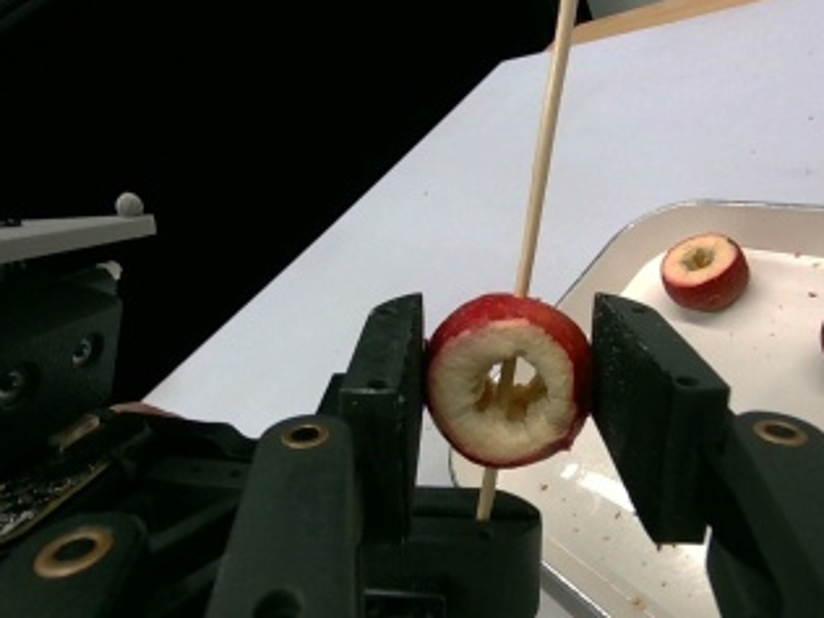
What's the depth to the round red-skinned fruit slice at (509, 428), in m?
=> Close to 0.081 m.
What width must the gripper clear to close on the round red-skinned fruit slice at (509, 428), in m?
=> 0.024 m or so.
